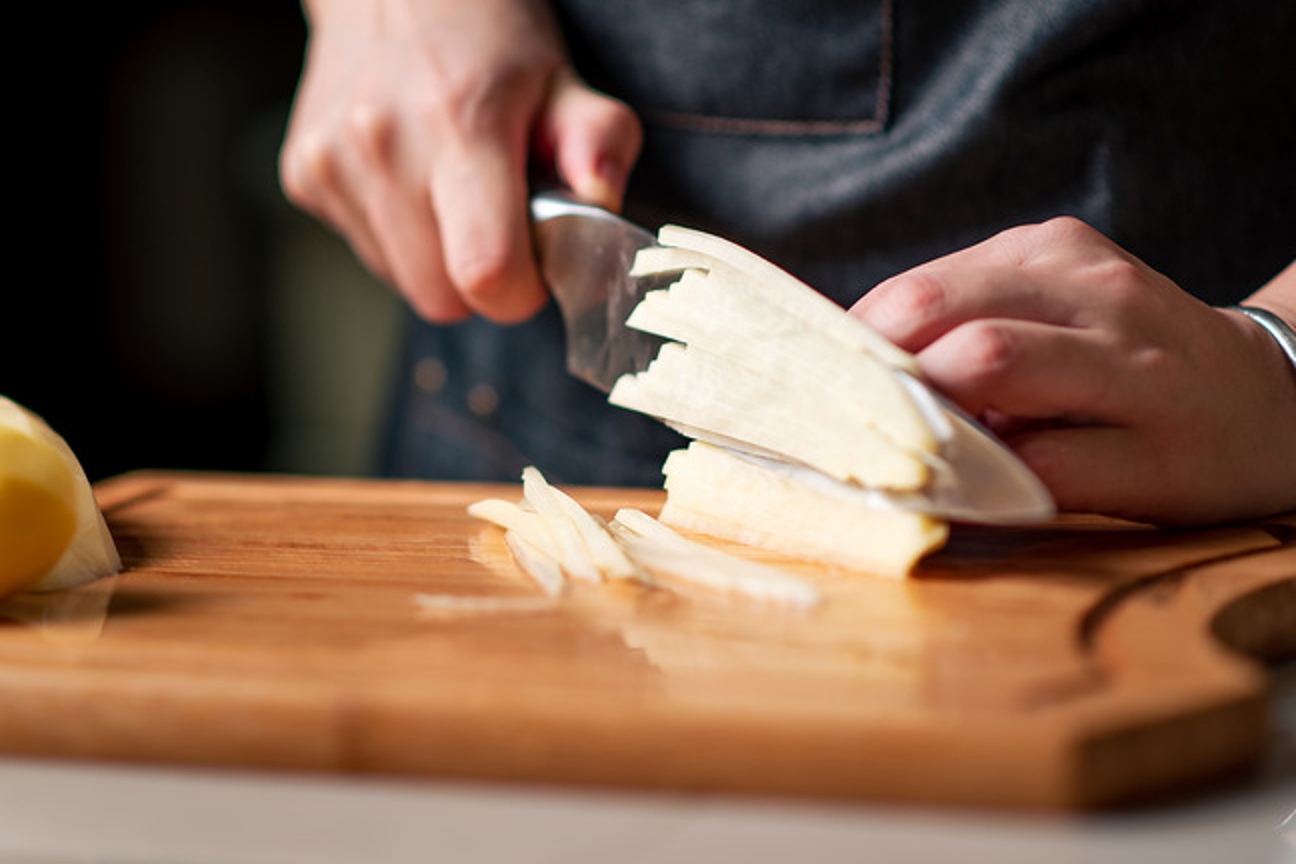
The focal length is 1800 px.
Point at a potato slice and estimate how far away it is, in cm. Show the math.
Position in the image: (795, 513)
Opposite edges: (667, 479), (937, 549)
Apparent size = √((937 − 667)² + (549 − 479)²) = 279 px
True size ≈ 7.9 cm
Distance from the camera = focal length × true size / apparent size = 1800 × 7.9 / 279 = 51.0 cm
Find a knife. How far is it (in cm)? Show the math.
Position in the image: (619, 351)
Opposite edges: (535, 243), (1047, 519)
Apparent size = √((1047 − 535)² + (519 − 243)²) = 582 px
True size ≈ 19.8 cm
Distance from the camera = focal length × true size / apparent size = 1800 × 19.8 / 582 = 61.2 cm
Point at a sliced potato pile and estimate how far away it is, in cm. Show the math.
Position in the image: (621, 549)
Opposite edges: (469, 513), (817, 597)
Apparent size = √((817 − 469)² + (597 − 513)²) = 358 px
True size ≈ 9.9 cm
Distance from the camera = focal length × true size / apparent size = 1800 × 9.9 / 358 = 49.8 cm
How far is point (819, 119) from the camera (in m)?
0.691
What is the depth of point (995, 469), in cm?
46.7
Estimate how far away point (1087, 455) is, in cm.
50.9
